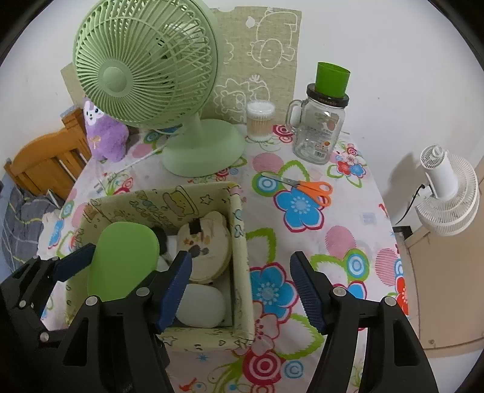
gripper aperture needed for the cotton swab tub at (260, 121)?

52 millimeters

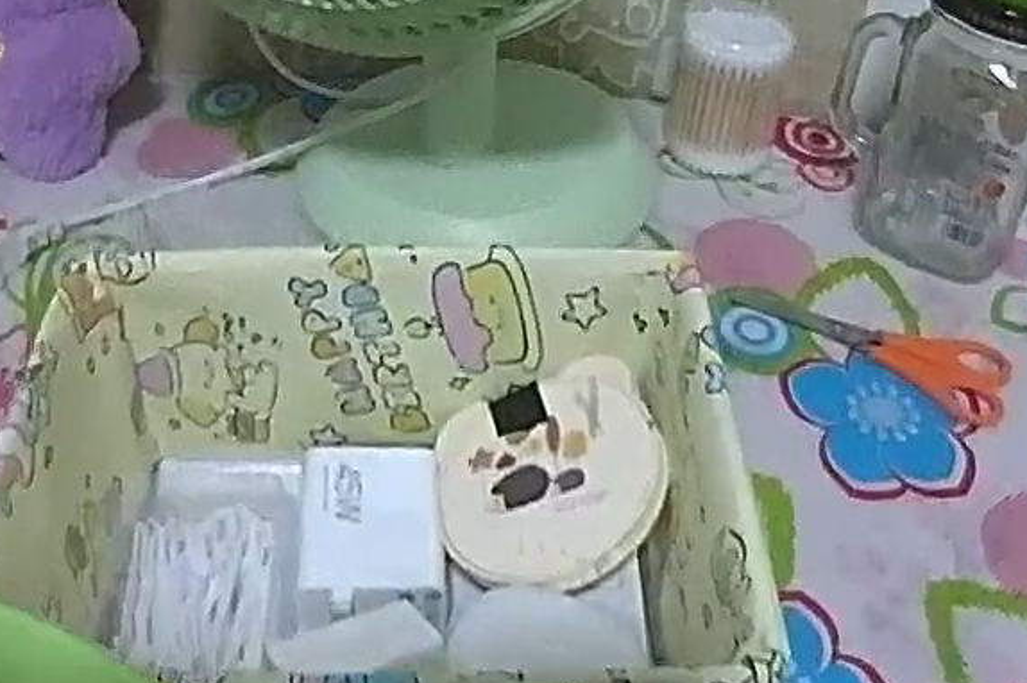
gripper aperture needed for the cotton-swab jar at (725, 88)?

54 millimeters

